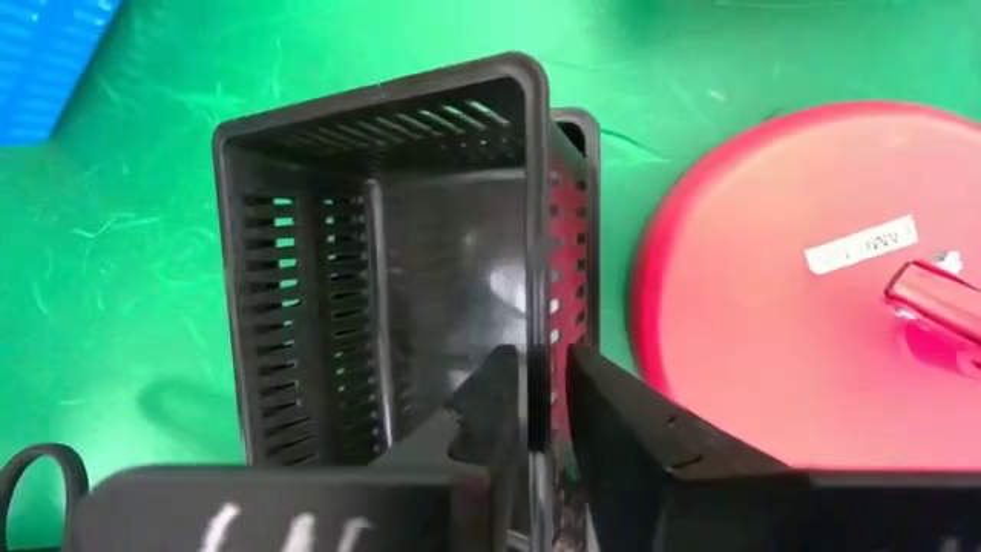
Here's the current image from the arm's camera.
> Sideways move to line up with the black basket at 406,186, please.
4.6 cm left
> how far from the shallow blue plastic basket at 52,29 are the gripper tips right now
22.4 cm
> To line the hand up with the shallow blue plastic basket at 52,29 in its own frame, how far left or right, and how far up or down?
17.7 cm left / 7.9 cm up
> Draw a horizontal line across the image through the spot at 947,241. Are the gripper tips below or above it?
below
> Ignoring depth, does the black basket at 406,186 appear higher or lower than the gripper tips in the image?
higher
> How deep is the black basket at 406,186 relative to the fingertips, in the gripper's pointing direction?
10.6 cm
